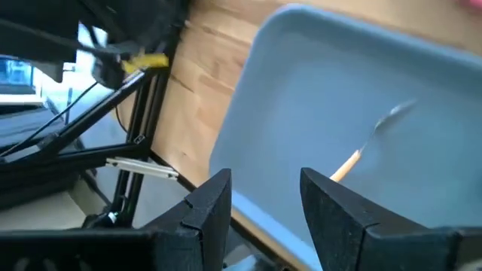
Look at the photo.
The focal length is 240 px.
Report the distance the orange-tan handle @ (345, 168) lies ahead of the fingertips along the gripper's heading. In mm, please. Roughly 225 mm
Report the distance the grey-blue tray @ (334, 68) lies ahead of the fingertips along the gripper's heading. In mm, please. Roughly 273 mm
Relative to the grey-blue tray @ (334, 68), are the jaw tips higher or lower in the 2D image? Lower
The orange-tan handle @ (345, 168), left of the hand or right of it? Right
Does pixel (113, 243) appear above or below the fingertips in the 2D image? Below
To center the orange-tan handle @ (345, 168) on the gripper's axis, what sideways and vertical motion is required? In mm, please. 136 mm to the right, 116 mm down
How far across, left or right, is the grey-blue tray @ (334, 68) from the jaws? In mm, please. 118 mm to the right
